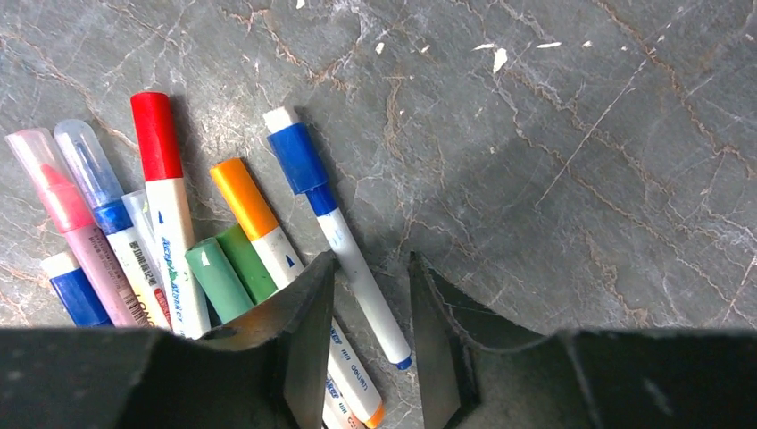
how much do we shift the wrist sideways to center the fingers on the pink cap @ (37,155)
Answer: 4.8 inches to the left
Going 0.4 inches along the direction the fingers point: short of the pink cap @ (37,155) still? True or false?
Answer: true
